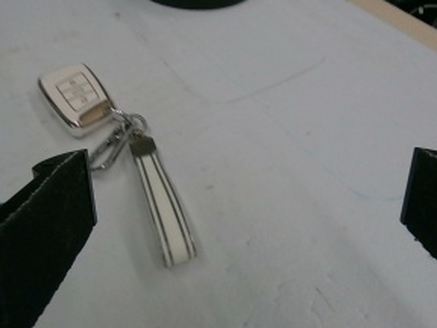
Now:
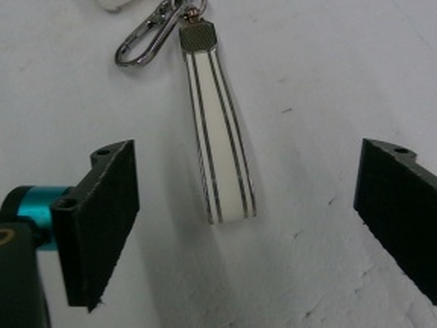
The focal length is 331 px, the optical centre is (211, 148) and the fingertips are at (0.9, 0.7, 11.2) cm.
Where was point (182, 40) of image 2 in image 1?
[132, 150]
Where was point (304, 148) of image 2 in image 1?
[224, 209]
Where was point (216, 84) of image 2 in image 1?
[159, 174]
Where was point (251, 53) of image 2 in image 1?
[180, 154]
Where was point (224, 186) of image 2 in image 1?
[173, 238]
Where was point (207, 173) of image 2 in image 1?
[159, 230]
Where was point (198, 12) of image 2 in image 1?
[141, 132]
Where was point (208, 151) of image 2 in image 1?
[158, 215]
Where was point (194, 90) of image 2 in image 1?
[144, 180]
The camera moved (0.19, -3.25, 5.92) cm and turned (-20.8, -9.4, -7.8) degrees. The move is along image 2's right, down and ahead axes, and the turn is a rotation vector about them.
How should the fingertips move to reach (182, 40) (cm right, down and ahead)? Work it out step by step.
In image 1: (132, 150)
Lens distortion: small, but there's too little parallax to triangulate reliably
Estimated depth ≈ 14.5 cm
Right of the camera = (x - centre x) · depth / focal length = (182 - 211) · 14.5 / 331 = -1.3 cm
Down from the camera = (y - centre y) · depth / focal length = (40 - 148) · 14.5 / 331 = -4.7 cm
Offset = (right, down, depth) - fingertips = (-1.3, -4.7, 14.5) - (0.9, 0.7, 11.2) = (-2.2, -5.4, 3.3) cm
Would the fingertips close on that exact spot? no
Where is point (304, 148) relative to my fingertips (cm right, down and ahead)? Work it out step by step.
In image 1: (224, 209)
Lens distortion: small
With the camera's turn undone = (224, 209) rotated by (20.8, 9.4, 7.8) degrees = (279, 93)
Parallax in y = 93 - 148 = -55 px
Pixels from centre = 93 - 148 = -55 px
Depth = (focal length · move down - pixels from centre · move ahead) / parallax = (331 · (-3.25) - (-55) · 5.92) / (-55) = (-1075.75 - (-325.6)) / (-55) = -750.15 / (-55) = 13.6 cm
Right of the camera = (x - centre x) · depth / focal length = (304 - 211) · 13.6 / 331 = 3.8 cm
Down from the camera = (y - centre y) · depth / focal length = (148 - 148) · 13.6 / 331 = 0.0 cm
Offset = (right, down, depth) - fingertips = (3.8, 0.0, 13.6) - (0.9, 0.7, 11.2) = (2.9, -0.7, 2.4) cm
Would the fingertips close on that exact spot? no
